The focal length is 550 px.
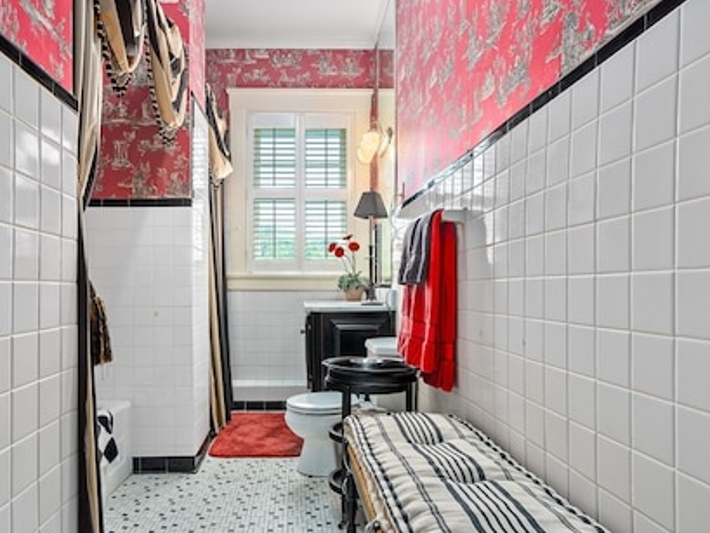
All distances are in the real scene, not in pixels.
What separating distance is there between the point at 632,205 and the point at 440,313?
3.80 ft

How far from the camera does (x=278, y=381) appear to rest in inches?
175

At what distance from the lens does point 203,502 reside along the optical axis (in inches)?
100

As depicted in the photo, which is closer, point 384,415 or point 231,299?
point 384,415

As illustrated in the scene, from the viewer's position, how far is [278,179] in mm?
4619

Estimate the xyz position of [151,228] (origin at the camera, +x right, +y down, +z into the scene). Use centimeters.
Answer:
(-113, -21, 296)

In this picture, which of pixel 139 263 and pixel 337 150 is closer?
pixel 139 263

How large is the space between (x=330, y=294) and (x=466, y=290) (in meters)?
2.55

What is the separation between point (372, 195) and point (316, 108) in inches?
42.9

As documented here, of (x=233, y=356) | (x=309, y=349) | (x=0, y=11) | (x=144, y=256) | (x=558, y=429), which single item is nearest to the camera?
(x=0, y=11)

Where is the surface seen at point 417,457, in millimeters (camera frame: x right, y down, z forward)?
(168, 528, 1525)

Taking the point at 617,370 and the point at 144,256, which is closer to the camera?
the point at 617,370

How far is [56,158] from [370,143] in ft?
10.3

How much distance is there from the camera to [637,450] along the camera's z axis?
1.05m

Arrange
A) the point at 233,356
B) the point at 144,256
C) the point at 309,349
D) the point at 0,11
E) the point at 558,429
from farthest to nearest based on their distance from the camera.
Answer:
1. the point at 233,356
2. the point at 309,349
3. the point at 144,256
4. the point at 558,429
5. the point at 0,11

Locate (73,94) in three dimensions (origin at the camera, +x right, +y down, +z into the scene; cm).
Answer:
(-78, -47, 146)

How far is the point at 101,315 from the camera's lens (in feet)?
5.39

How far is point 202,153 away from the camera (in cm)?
335

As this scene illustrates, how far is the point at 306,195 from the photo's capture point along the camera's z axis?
15.2 feet

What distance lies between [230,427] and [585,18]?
340 cm

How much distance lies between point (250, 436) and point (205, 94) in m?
2.32

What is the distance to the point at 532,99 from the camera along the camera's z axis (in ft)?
5.05

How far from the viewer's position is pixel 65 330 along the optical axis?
4.44 feet
